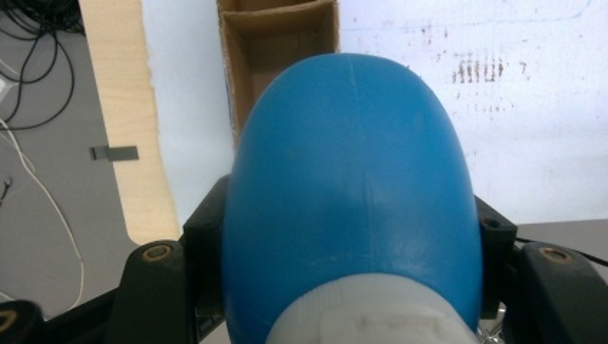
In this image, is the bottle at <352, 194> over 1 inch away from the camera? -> yes
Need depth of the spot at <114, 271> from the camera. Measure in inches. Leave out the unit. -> 49.1
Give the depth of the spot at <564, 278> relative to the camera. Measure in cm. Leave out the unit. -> 6.1
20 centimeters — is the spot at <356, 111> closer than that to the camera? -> yes
